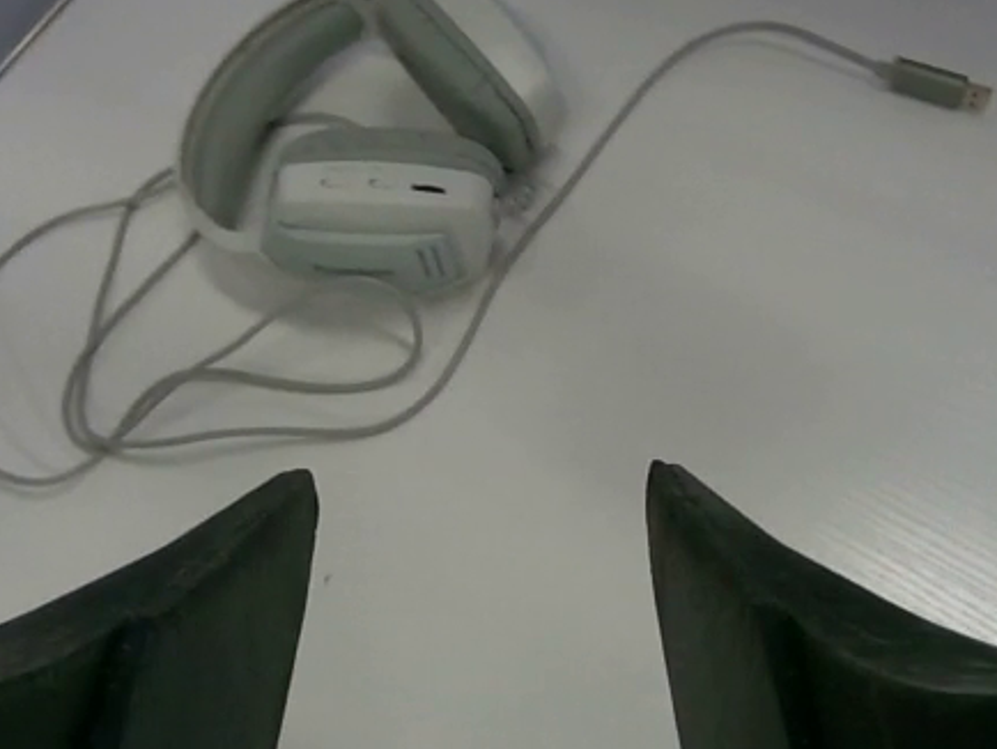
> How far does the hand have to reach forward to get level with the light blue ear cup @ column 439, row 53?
295 mm
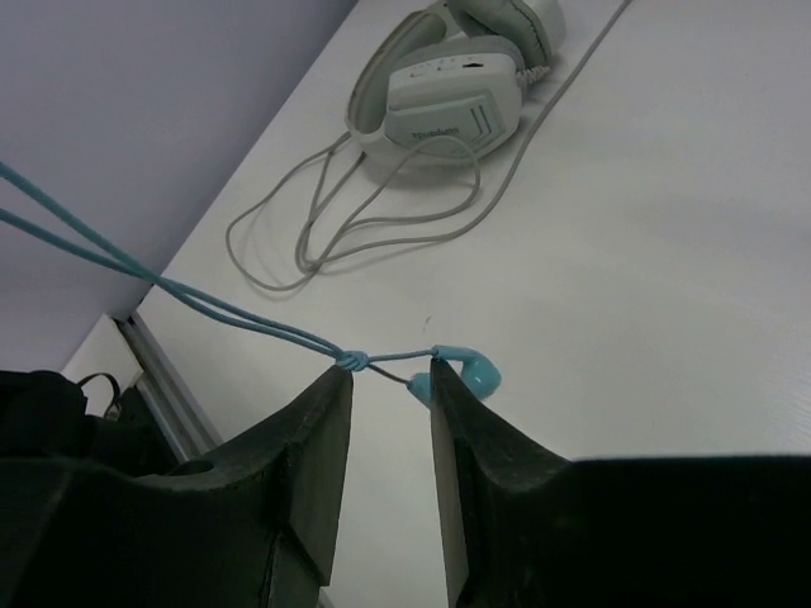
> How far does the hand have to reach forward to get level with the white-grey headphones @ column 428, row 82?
269 mm
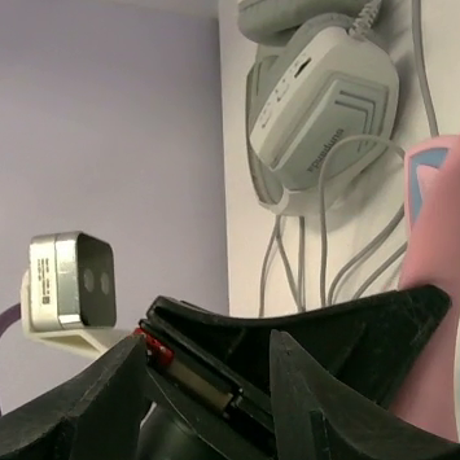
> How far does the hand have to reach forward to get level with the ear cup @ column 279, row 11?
275 mm
